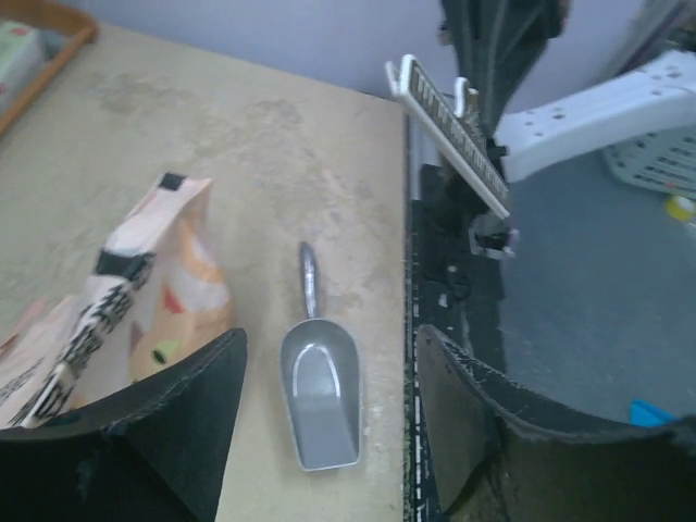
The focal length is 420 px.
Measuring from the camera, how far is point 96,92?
0.558 meters

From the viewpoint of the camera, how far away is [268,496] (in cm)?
37.0

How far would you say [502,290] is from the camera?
554mm

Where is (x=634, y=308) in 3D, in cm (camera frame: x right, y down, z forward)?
(40.4, 6.3, 60.1)

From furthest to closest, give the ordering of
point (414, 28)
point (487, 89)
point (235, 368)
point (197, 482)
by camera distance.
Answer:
point (414, 28) > point (487, 89) > point (235, 368) > point (197, 482)

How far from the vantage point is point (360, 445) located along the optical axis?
1.257 feet

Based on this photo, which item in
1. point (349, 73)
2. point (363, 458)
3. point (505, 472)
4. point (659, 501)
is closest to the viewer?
point (659, 501)

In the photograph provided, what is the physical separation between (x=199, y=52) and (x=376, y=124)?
299 millimetres

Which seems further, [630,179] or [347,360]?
[630,179]

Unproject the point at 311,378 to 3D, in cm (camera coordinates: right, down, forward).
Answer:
(-4.3, 11.7, 43.2)

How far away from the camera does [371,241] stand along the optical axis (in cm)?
54.8

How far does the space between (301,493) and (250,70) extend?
60.0 centimetres

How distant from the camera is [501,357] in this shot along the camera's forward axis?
19.68 inches

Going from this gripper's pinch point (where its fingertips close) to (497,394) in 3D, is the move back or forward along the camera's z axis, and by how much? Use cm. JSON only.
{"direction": "back", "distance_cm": 5.9}

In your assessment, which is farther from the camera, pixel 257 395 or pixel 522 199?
pixel 522 199

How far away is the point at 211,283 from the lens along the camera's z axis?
34.2 centimetres

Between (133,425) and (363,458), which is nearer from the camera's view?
(133,425)

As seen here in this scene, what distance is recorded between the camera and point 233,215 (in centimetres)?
51.4

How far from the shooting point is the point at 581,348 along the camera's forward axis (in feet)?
1.762

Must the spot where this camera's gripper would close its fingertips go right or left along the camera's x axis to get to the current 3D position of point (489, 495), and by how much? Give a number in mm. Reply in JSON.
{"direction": "right", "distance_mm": 33}

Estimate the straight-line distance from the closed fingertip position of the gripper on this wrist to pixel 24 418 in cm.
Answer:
19.9

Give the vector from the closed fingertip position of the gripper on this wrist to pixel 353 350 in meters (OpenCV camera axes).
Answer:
(0.009, 0.061, 0.277)

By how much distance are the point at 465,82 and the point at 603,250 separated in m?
0.547

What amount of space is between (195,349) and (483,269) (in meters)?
0.382

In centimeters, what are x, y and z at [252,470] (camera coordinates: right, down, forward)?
(-9.0, 18.5, 37.7)

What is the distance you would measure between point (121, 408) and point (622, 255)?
0.741 m

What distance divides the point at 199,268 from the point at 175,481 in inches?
10.53
